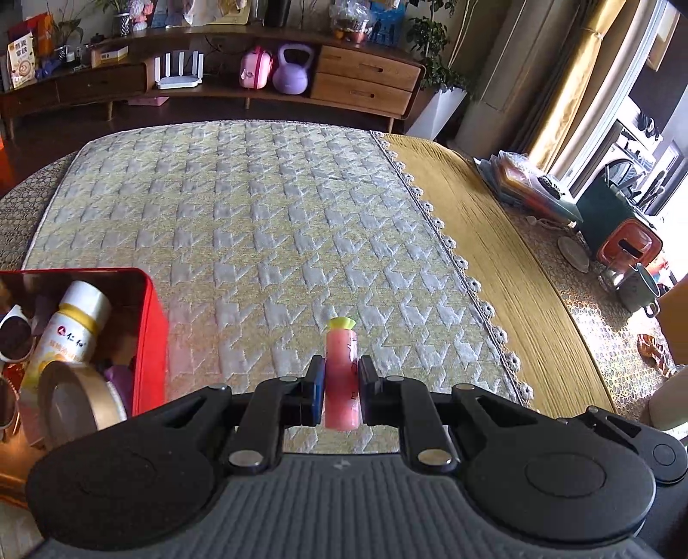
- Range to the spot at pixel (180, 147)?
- 38.8 centimeters
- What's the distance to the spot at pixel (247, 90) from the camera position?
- 129.3 centimeters
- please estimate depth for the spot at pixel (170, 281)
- 26.9 centimeters
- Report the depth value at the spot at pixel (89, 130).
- 113.5 centimeters
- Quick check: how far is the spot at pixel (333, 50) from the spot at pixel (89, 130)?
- 130.0 centimeters
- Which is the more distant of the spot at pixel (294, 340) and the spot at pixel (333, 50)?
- the spot at pixel (333, 50)
